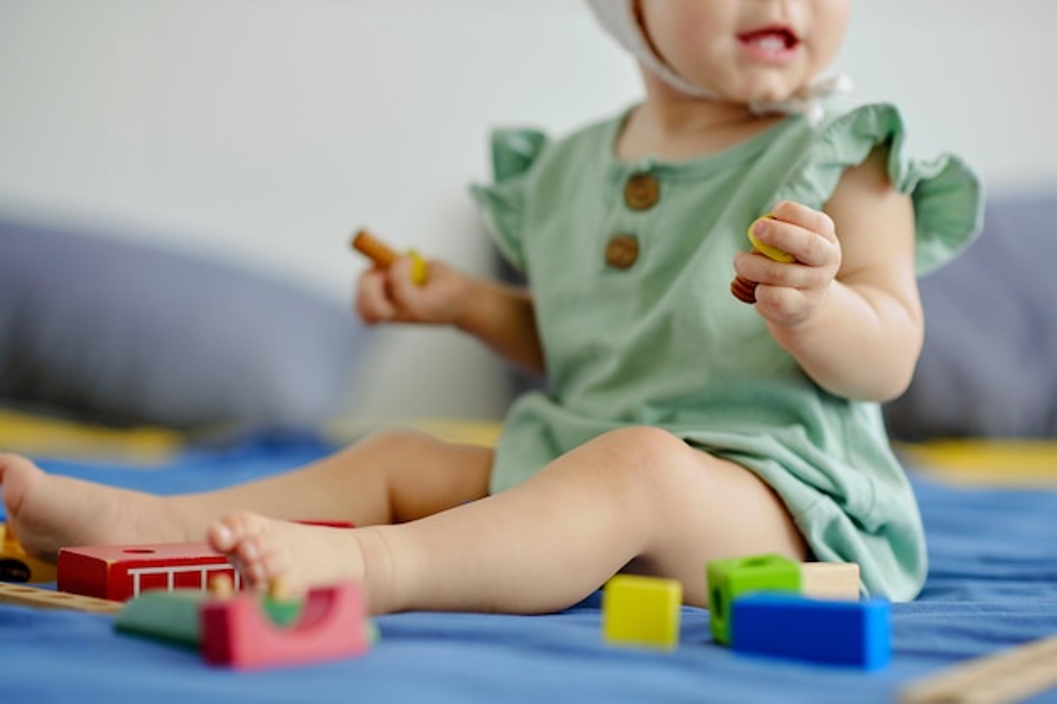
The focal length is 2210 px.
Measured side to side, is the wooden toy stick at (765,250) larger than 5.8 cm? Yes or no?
no
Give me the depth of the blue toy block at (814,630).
approximately 89 cm
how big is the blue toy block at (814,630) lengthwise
approximately 6 cm
